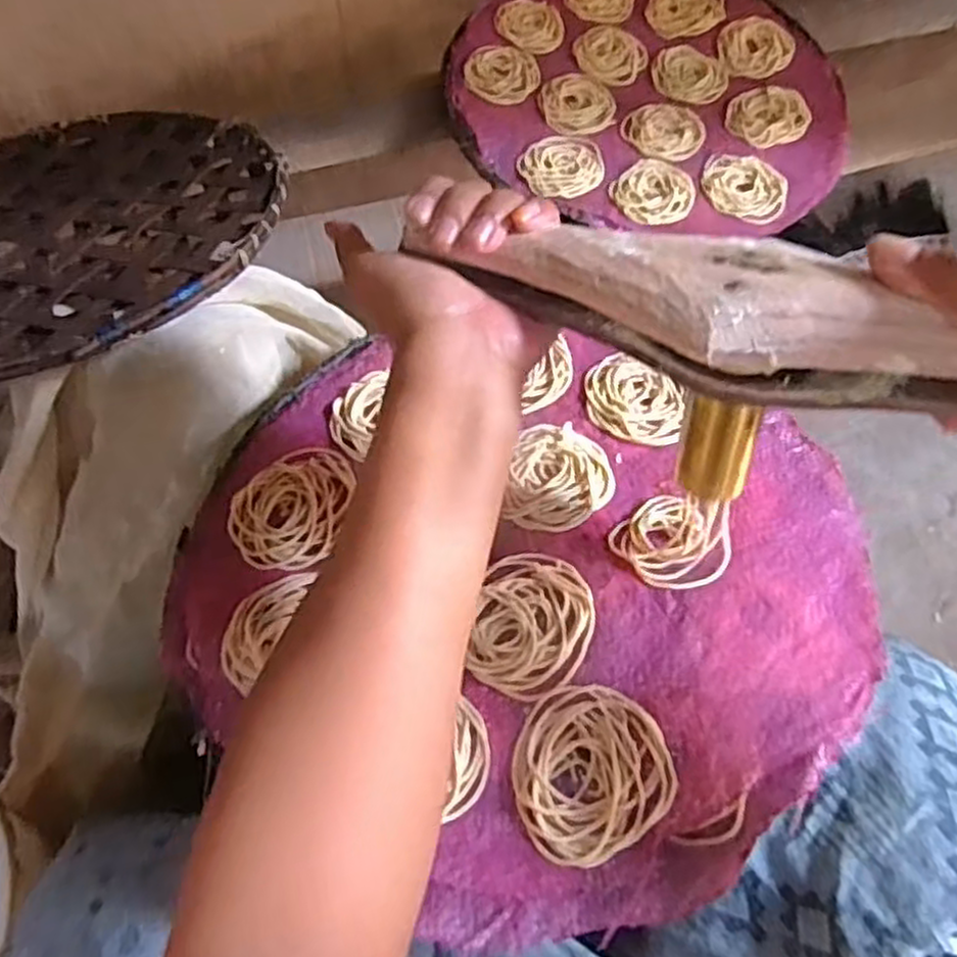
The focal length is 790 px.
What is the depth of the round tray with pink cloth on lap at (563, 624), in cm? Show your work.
Edges: (163, 642), (882, 642)
Physical span ≈ 38.5 cm
Apparent span = 882 - 163 = 719 px
Depth = focal length × physical span / apparent span = 790 × 38.5 / 719 = 42.3 cm
